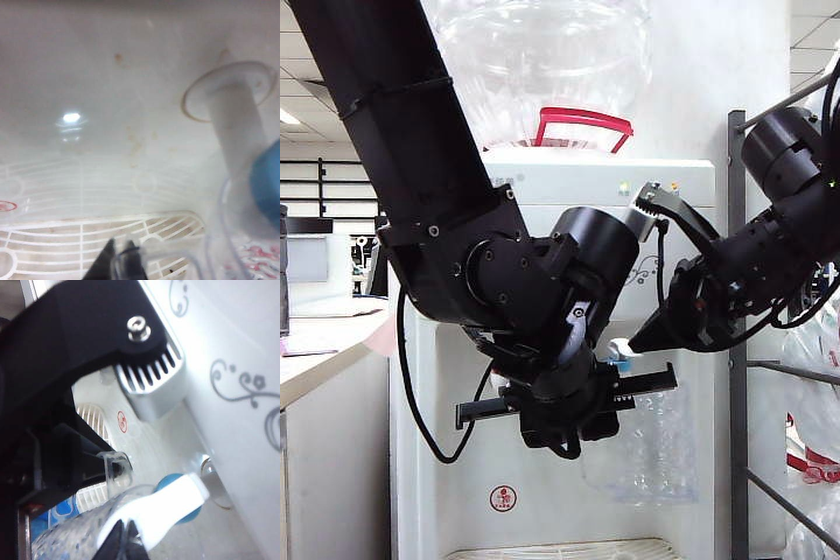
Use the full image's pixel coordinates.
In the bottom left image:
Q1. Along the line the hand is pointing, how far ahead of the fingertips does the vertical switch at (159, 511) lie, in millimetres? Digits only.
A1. 10

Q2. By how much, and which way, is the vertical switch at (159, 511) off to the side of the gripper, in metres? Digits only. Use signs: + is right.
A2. 0.013

